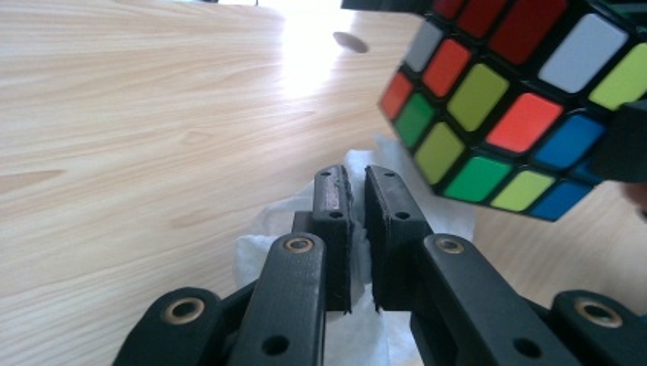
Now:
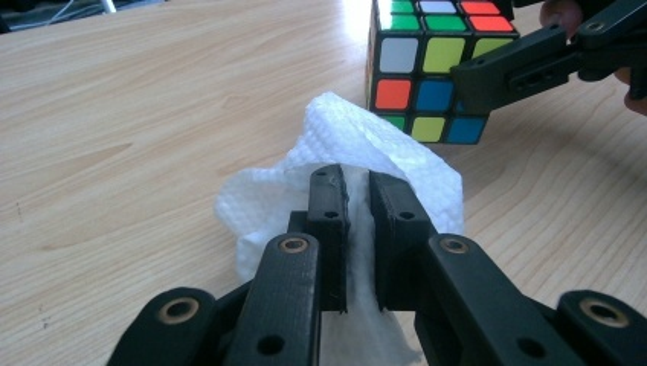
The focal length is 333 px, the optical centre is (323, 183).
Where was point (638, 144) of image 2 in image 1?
[545, 239]
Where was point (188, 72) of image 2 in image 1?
[144, 91]
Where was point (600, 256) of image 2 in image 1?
hidden
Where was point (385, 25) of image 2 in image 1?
moved
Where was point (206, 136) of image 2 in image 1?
[161, 175]
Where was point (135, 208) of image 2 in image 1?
[62, 259]
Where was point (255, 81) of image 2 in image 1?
[220, 118]
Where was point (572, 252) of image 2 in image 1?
hidden
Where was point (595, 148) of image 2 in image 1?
[517, 240]
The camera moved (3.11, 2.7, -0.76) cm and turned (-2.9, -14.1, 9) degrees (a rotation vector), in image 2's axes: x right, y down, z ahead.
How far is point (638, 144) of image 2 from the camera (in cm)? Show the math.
Match in image 1: (545, 239)
Lens distortion: small
With the camera's turn undone = (545, 239) rotated by (2.9, 14.1, -9) degrees = (695, 182)
Parallax in x = 695 - 638 = 57 px
Pixels from centre = 695 - 323 = 372 px
Depth = (focal length * move right - pixels from centre * move ahead) / parallax = (333 * 3.11 - 372 * (-0.76)) / 57 = (1035.63 - (-282.72)) / 57 = 1318.35 / 57 = 23.1 cm
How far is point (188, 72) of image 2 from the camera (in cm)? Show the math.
Match in image 1: (144, 91)
Lens distortion: small
With the camera's turn undone = (144, 91) rotated by (2.9, 14.1, -9) degrees = (225, 103)
Parallax in x = 225 - 188 = 37 px
Pixels from centre = 225 - 323 = -98 px
Depth = (focal length * move right - pixels from centre * move ahead) / parallax = (333 * 3.11 - (-98) * (-0.76)) / 37 = (1035.63 - 74.48) / 37 = 961.15 / 37 = 26.0 cm
